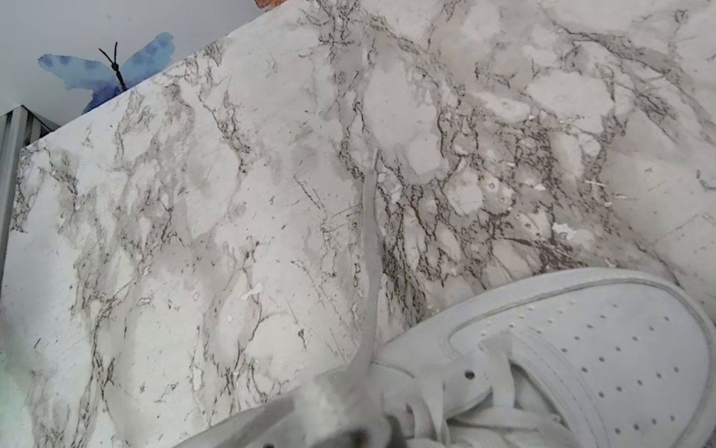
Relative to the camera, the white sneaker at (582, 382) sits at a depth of 6.9 inches.
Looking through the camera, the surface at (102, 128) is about 17.6 inches away.
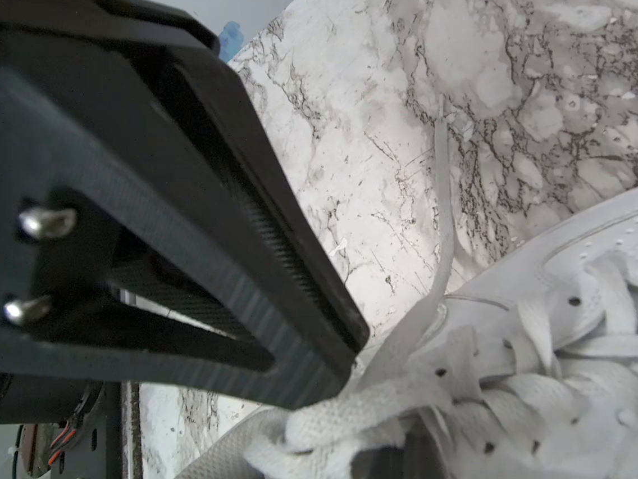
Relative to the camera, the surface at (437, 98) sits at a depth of 10.1 inches.
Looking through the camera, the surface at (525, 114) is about 8.4 inches away.
